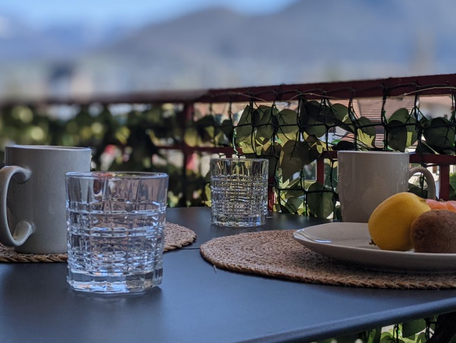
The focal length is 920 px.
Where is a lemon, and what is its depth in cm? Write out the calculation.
Location: (396, 221)
Edge pixels: (377, 246), (414, 194)
Apparent size = √((414 - 377)² + (246 - 194)²) = 64 px
Real size ≈ 6.4 cm
Depth = focal length · real size / apparent size = 920 · 6.4 / 64 = 92.0 cm
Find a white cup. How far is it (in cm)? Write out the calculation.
Location: (35, 197)
Edge pixels: (18, 250), (50, 146)
Apparent size = √((50 - 18)² + (250 - 146)²) = 109 px
Real size ≈ 11.3 cm
Depth = focal length · real size / apparent size = 920 · 11.3 / 109 = 95.4 cm
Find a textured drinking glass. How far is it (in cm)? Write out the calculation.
Location: (114, 231)
Edge pixels: (111, 292), (120, 172)
Apparent size = √((120 - 111)² + (292 - 172)²) = 120 px
Real size ≈ 10.8 cm
Depth = focal length · real size / apparent size = 920 · 10.8 / 120 = 82.8 cm
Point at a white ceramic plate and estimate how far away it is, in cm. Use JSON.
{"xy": [403, 261], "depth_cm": 86.4}
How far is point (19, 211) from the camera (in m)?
0.948
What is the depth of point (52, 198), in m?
0.949
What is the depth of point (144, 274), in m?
0.823
